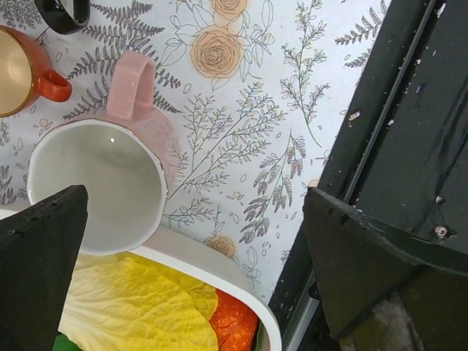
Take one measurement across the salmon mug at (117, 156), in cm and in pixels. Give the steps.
Real size: about 6.6 cm
Edges: (78, 119), (165, 202)
Size in pixels = sqrt((165 - 78)^2 + (202 - 119)^2) = 120 px
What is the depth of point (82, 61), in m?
0.30
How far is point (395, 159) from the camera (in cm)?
30.3
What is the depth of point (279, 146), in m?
0.31
